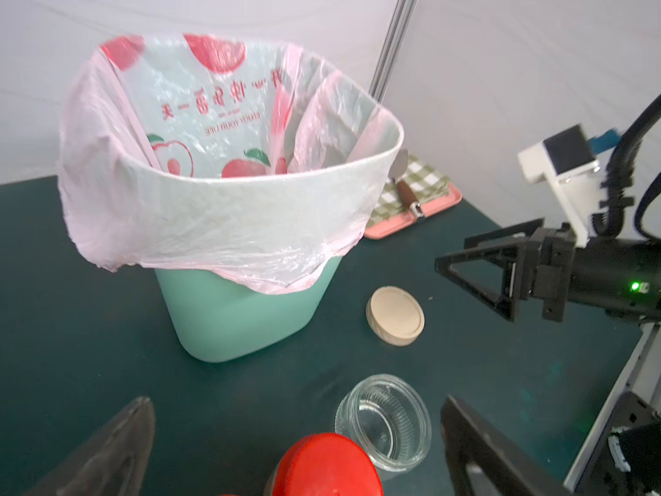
If two balls were rolled at equal speed straight from the camera, one to the red lids at pixel <327, 474> and one to the empty jar at pixel <382, 424>, which object would be hit later, the red lids at pixel <327, 474> or the empty jar at pixel <382, 424>?
the empty jar
A rangefinder aimed at the empty jar at pixel <382, 424> accidentally measured the red lids at pixel <327, 474> instead. Is the resulting reading for the empty jar at pixel <382, 424> too high or too low?
too low
